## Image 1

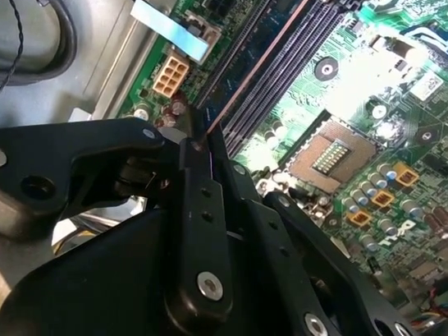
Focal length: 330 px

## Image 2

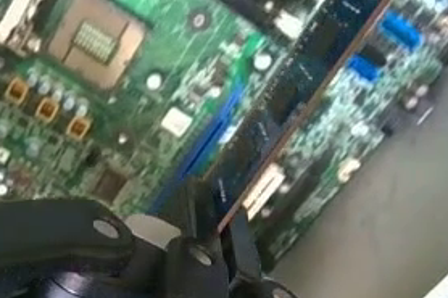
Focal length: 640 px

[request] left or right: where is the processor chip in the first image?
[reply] right
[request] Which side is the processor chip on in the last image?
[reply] left
